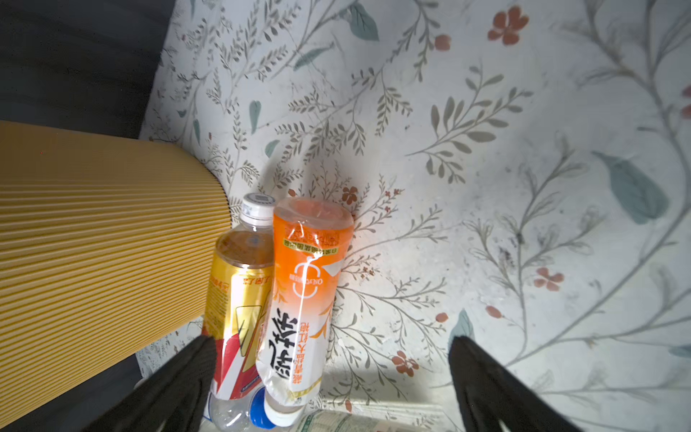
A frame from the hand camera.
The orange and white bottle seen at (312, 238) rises 56 mm from the tabletop.
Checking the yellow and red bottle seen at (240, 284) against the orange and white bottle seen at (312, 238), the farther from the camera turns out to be the yellow and red bottle.
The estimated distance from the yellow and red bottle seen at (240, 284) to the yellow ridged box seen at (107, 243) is 112 mm.
